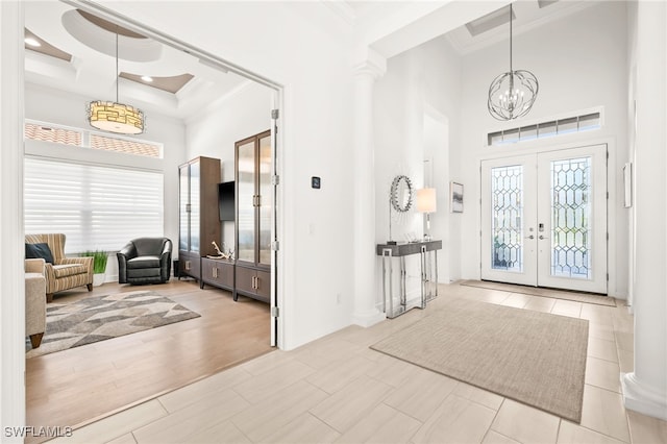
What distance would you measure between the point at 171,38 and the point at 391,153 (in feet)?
9.13

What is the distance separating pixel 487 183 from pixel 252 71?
16.4 feet

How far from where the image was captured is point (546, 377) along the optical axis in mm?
2234

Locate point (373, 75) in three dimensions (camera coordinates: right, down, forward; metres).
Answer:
(0.46, -1.69, 3.47)

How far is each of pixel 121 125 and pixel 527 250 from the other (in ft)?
21.9

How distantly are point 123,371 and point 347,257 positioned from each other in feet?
7.29

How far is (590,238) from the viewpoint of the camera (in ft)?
15.7

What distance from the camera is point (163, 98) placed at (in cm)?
629

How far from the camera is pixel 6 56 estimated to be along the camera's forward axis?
56.4 inches

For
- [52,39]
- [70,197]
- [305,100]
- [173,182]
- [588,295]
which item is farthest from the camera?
[173,182]

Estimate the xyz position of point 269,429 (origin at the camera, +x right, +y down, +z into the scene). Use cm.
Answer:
(-36, 117, 170)

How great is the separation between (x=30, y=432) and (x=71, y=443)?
32cm

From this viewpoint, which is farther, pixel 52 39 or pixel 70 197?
pixel 70 197

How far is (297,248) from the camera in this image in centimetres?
285

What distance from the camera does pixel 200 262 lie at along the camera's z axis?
18.2ft

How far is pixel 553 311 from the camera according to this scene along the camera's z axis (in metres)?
3.91

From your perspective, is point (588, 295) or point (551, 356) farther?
point (588, 295)

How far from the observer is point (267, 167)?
427 centimetres

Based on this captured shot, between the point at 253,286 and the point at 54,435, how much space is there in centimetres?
266

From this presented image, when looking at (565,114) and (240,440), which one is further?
(565,114)

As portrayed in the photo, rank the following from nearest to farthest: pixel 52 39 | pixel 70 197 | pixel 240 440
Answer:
pixel 240 440 < pixel 52 39 < pixel 70 197

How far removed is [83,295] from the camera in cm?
483

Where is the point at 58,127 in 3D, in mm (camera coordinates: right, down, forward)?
(-4978, -1710, 5465)
